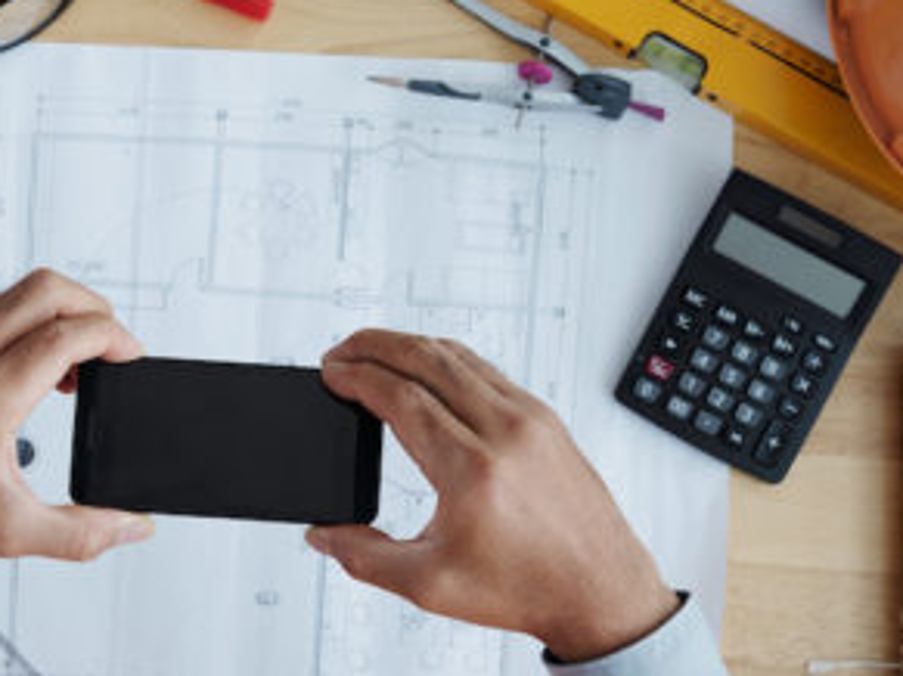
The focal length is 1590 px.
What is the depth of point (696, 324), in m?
0.846
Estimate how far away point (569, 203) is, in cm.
86.7
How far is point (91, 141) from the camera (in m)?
0.885
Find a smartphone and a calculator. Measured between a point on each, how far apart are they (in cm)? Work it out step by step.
Smartphone: pixel (221, 441), depth ~ 72.6 cm
Calculator: pixel (755, 327), depth ~ 84.4 cm
Difference across the image ~ 28.7 cm
Depth difference = 84.4 - 72.6 = 11.8 cm
Distance = sqrt(difference across the image**2 + depth difference**2) = sqrt(28.7**2 + 11.8**2) = 31.0 cm
